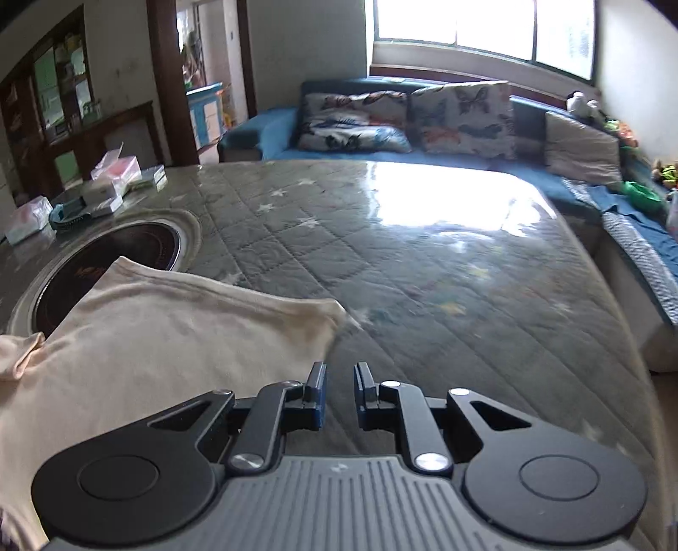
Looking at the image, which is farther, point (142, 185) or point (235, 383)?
point (142, 185)

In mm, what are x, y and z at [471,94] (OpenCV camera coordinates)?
(737, -1137, 1401)

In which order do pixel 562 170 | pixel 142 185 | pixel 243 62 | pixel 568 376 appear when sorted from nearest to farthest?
pixel 568 376, pixel 142 185, pixel 562 170, pixel 243 62

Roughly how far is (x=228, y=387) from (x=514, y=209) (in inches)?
16.06

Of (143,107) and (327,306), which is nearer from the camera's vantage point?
(327,306)

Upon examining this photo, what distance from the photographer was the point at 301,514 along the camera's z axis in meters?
0.04

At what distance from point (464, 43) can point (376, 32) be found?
73.6 cm

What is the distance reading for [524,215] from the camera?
0.36 m

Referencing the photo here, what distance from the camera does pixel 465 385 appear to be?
7.43 inches

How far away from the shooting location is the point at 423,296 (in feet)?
0.84

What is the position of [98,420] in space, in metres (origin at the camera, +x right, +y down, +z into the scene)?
(-0.175, 0.090, 0.160)

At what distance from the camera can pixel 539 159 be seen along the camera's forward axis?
1.56m

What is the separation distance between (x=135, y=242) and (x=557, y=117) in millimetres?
2150

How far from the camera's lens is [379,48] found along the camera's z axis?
1921 millimetres

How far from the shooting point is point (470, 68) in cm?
185.6

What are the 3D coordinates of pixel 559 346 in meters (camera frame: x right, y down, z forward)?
(0.174, 0.042, 0.205)

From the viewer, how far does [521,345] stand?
210 mm

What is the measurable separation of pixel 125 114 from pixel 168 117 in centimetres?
38.9

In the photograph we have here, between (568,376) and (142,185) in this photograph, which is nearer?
(568,376)

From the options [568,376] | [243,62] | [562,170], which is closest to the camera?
[568,376]

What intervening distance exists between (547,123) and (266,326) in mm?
2076

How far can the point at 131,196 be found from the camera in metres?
0.47

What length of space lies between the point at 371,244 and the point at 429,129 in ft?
5.27
